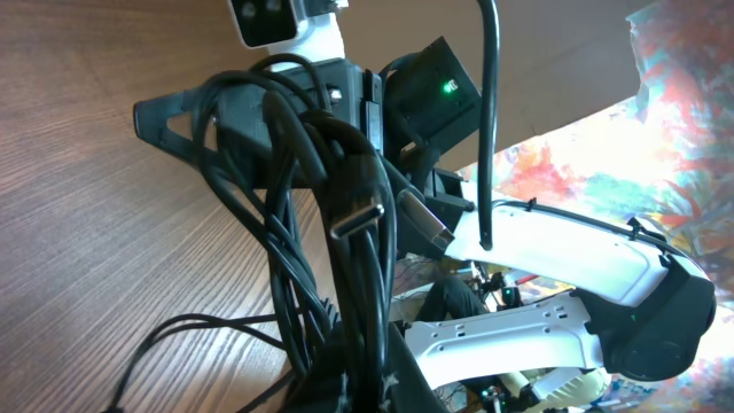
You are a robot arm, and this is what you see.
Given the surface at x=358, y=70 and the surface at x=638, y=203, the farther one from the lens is the surface at x=638, y=203.
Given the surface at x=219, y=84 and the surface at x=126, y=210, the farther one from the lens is the surface at x=126, y=210.
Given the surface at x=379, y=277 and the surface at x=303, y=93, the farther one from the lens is the surface at x=303, y=93.
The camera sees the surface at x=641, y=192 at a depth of 2457mm.
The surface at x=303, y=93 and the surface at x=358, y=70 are 46mm apart.
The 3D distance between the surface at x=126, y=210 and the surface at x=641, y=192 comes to 2943mm.
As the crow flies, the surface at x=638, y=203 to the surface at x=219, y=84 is 3003mm.
